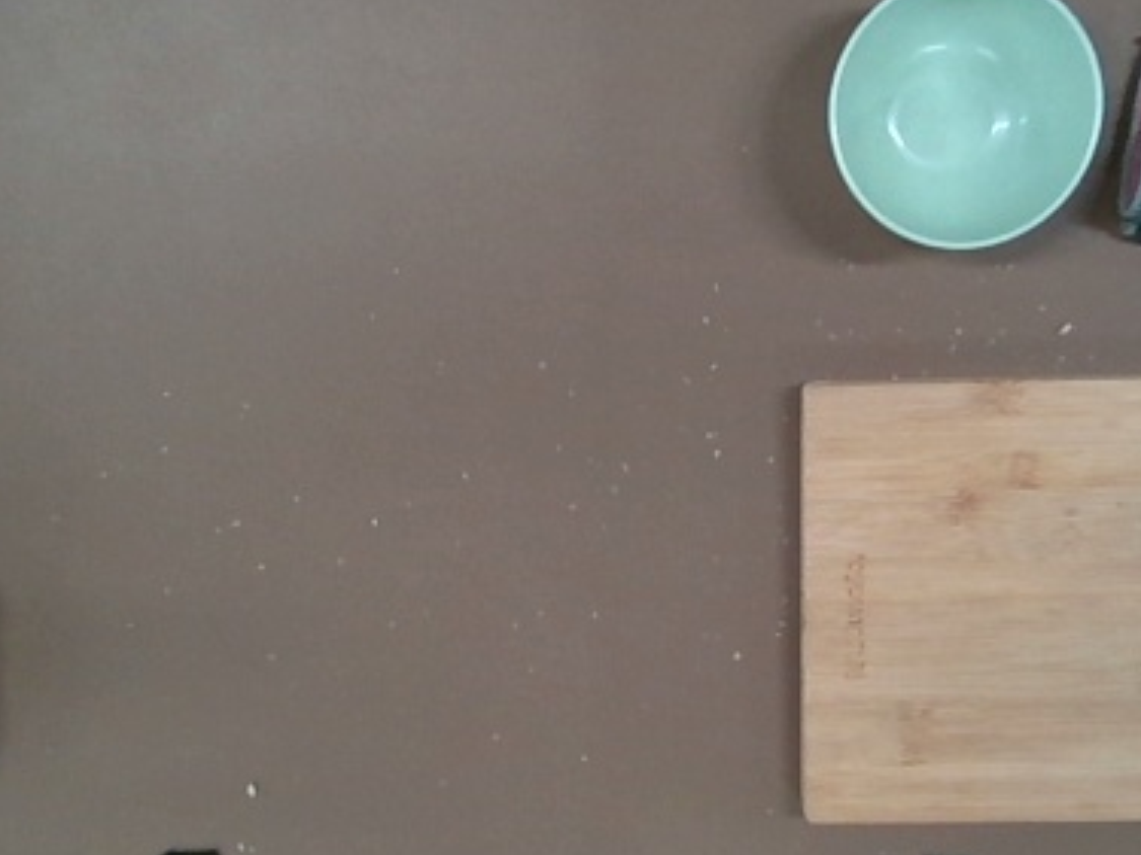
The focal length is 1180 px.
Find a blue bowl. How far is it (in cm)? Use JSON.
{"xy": [969, 95], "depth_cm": 55.1}
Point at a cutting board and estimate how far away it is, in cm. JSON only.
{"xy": [1029, 552], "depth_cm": 59.5}
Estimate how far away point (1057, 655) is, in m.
0.607
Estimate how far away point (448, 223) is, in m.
0.588
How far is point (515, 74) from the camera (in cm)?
57.2
